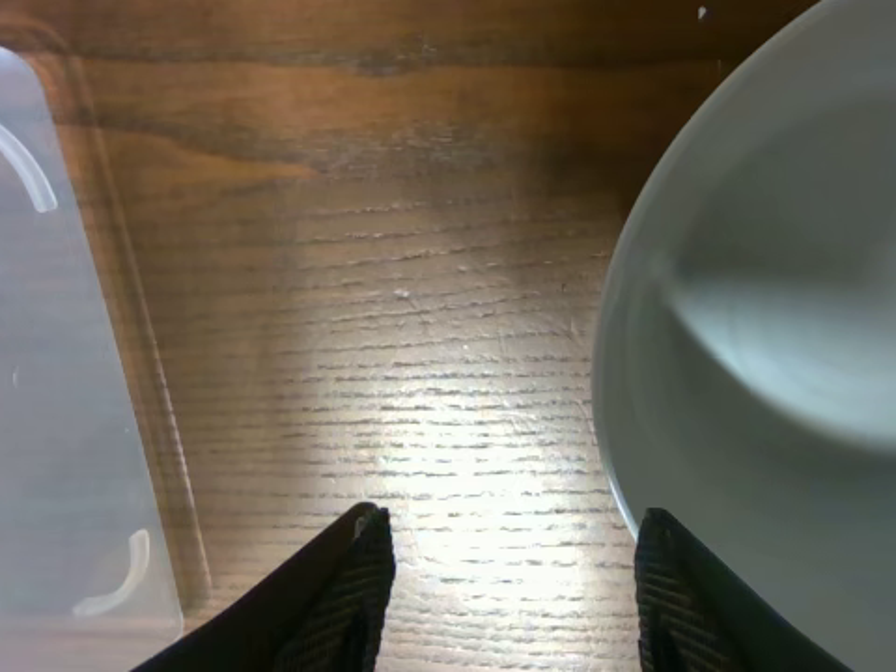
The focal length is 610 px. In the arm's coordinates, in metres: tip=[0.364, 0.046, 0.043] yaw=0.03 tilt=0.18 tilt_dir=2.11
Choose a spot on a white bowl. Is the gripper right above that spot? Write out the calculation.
White bowl: at (854, 329)
Going straight down, the gripper lands at: (527, 416)
Offset right in the picture ~ 0.072 m
Offset up in the picture ~ 0.025 m
Picture right, in the arm's axes = (cos(yaw), sin(yaw)) = (cos(0.03), sin(0.03)) = (1.000, 0.030)
Picture up, in the arm's axes = (-sin(yaw), cos(yaw)) = (-0.030, 1.000)
Move = offset right * picture right + offset up * picture up = 0.072 * (1.000, 0.030) + 0.025 * (-0.030, 1.000) = (0.071, 0.027) m
New position = tip + move = (0.364, 0.046) + (0.071, 0.027) = (0.435, 0.073) m
Length of the move = sqrt(0.071**2 + 0.027**2) = 0.076 m
Lined up (within 0.02 m)? 0.076 >= 0.02, so no
